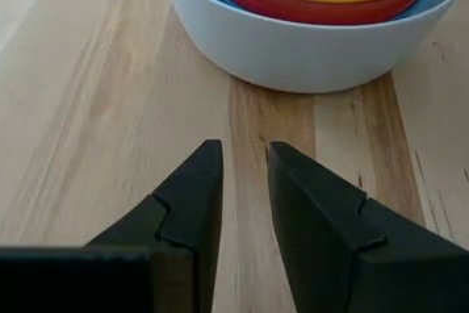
Is the red bowl near (260, 1) within a radius of 0.04 meters around the gripper fingertips? Answer yes or no.
no
Is the white bowl near (289, 57) within a radius of 0.2 meters around the gripper fingertips? Answer yes or no.
yes
